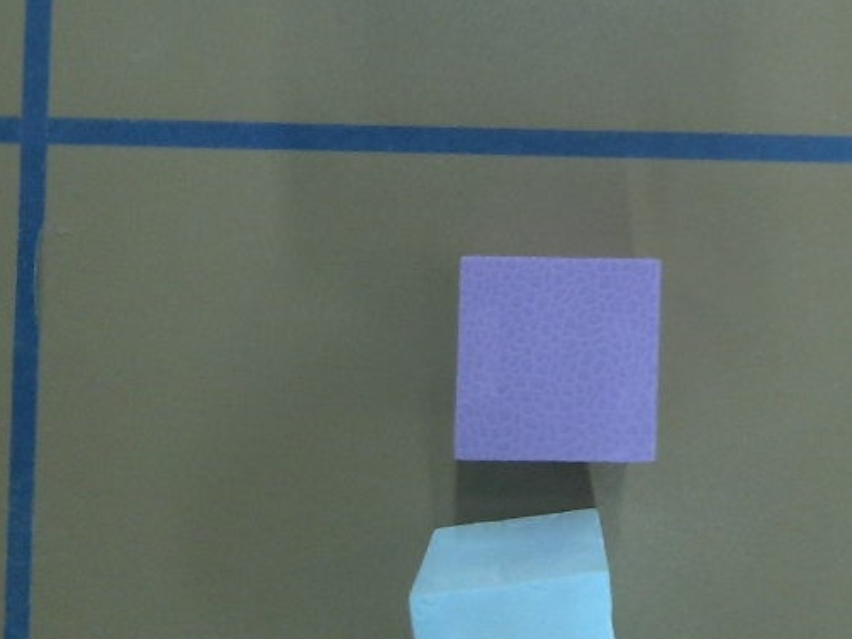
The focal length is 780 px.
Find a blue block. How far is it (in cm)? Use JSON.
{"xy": [513, 592], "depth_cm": 23.0}
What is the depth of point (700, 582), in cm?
29.6
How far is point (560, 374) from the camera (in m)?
0.235
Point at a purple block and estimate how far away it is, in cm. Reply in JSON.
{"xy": [559, 333], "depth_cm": 23.5}
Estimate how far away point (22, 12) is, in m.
0.292
